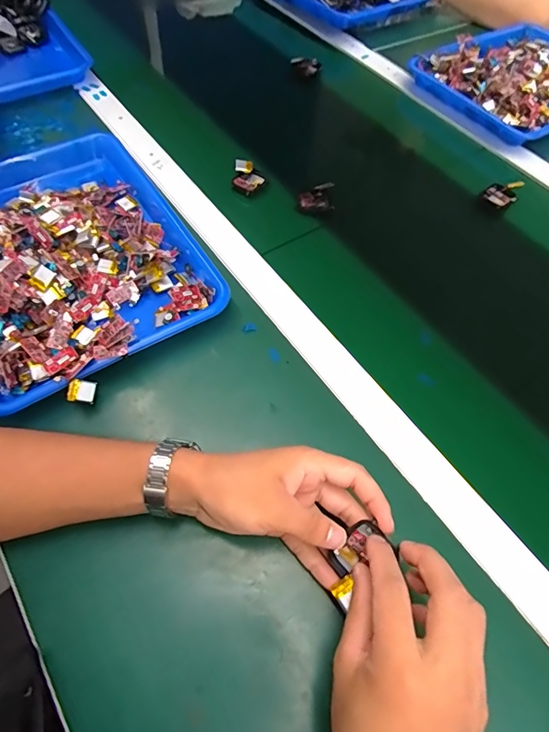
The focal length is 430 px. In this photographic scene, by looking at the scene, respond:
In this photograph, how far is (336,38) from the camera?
28.50 inches

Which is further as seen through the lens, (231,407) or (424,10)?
(424,10)

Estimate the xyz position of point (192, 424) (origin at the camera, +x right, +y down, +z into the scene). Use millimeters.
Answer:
(-75, 54, 390)

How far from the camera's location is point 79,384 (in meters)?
0.369

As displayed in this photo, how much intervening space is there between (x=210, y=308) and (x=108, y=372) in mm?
111

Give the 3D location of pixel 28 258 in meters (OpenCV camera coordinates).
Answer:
(-0.240, -0.105, 0.416)

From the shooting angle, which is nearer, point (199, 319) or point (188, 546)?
point (188, 546)

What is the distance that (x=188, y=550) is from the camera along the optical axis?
32.9 cm

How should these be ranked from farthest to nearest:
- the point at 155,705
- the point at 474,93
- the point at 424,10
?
1. the point at 424,10
2. the point at 474,93
3. the point at 155,705

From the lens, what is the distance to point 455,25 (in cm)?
79.7

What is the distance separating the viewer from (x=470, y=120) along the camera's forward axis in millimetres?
616

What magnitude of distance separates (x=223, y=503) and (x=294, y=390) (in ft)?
0.497

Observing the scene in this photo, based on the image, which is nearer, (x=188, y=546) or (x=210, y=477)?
(x=210, y=477)

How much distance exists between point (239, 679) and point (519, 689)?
19.6cm

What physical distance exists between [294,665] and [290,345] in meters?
0.265

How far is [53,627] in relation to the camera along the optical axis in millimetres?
298

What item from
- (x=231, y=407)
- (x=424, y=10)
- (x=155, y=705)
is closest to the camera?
(x=155, y=705)

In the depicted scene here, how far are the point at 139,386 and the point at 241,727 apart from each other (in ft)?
0.881

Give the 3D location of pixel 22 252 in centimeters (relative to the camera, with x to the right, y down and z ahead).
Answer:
(-25.1, -11.3, 42.3)

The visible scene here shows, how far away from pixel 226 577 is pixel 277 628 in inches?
2.01

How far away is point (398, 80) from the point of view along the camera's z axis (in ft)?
2.240

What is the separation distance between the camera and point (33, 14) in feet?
2.202

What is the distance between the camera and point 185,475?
29.6 centimetres
